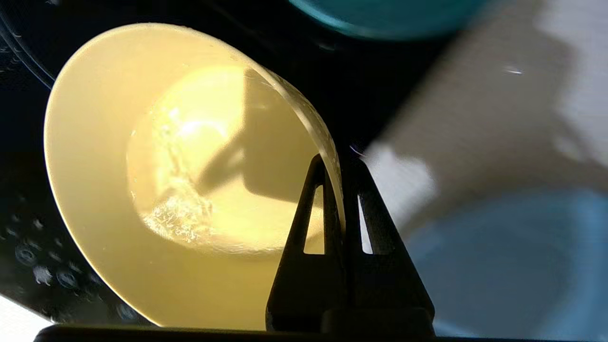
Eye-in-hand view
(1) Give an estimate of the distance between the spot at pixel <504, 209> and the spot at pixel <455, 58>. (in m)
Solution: 0.090 meters.
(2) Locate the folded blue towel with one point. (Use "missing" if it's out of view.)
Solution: missing
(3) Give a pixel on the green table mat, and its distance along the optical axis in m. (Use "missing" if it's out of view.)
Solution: missing
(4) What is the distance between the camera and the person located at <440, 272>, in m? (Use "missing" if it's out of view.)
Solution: missing
